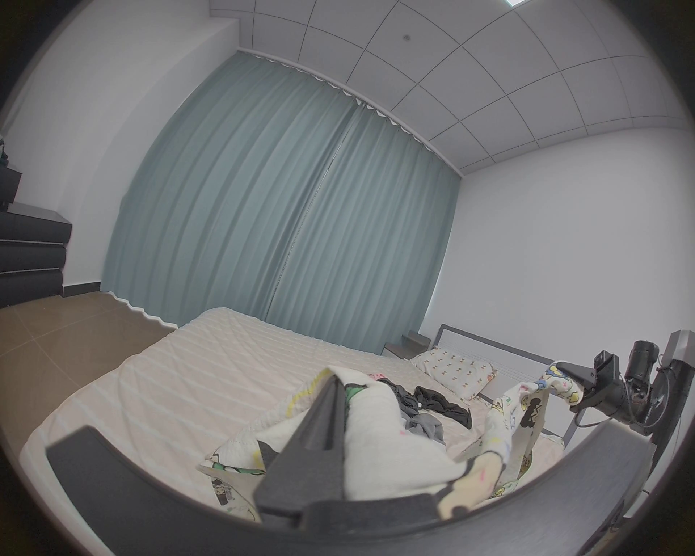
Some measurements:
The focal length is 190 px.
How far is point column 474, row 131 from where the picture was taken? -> The picture puts point column 474, row 131 at a depth of 4.9 feet.
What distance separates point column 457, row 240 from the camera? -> Along the camera's viewing axis, point column 457, row 240 is 6.7 feet out.
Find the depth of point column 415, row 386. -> In camera coordinates, point column 415, row 386 has a depth of 3.5 feet.
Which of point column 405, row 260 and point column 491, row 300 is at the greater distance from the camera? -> Of the two, point column 405, row 260 and point column 491, row 300, the farther is point column 405, row 260.
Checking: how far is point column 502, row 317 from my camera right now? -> The z-distance from the camera to point column 502, row 317 is 4.1 feet.
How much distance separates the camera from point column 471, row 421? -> Point column 471, row 421 sits 2.2 feet from the camera.
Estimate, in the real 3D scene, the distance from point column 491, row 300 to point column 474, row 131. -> The distance separating point column 491, row 300 and point column 474, row 131 is roughly 6.0 feet.
